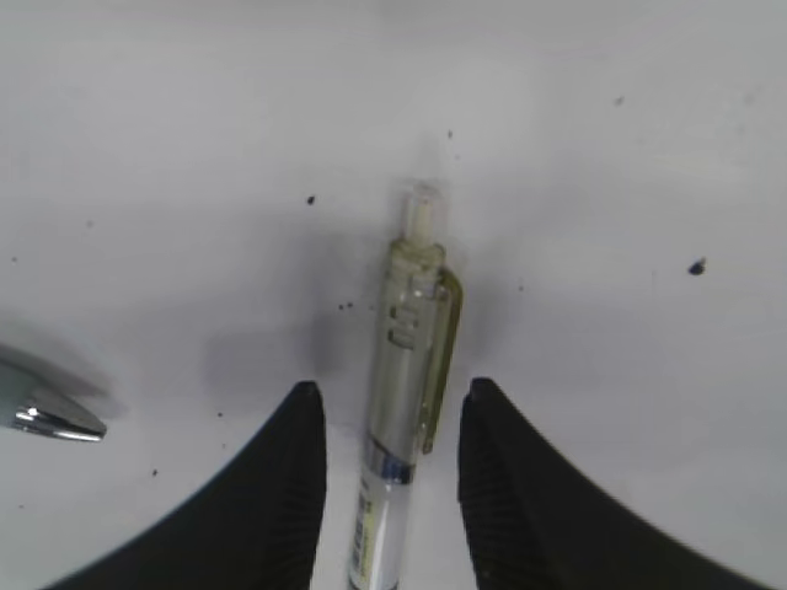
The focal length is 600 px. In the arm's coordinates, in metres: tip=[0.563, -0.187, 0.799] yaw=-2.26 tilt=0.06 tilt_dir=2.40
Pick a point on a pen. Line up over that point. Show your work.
Pen: pixel (408, 333)
Going straight down, the gripper lands at: (389, 391)
Error right in the picture ≈ 0.004 m
Error up in the picture ≈ 0.014 m
Picture right, in the arm's axes = (cos(yaw), sin(yaw)) = (cos(-2.26), sin(-2.26)) = (-0.636, -0.772)
Picture up, in the arm's axes = (-sin(yaw), cos(yaw)) = (0.772, -0.636)
Move = error right · picture right + error up · picture up = 0.004 · (-0.636, -0.772) + 0.014 · (0.772, -0.636) = (0.008, -0.012) m
Goal = tip + move = (0.563, -0.187) + (0.008, -0.012) = (0.571, -0.199) m
Length of the move = √(0.008² + (-0.012)²) = 0.014 m
Lined up to begin with (within 0.02 m)? 0.014 < 0.02, so yes
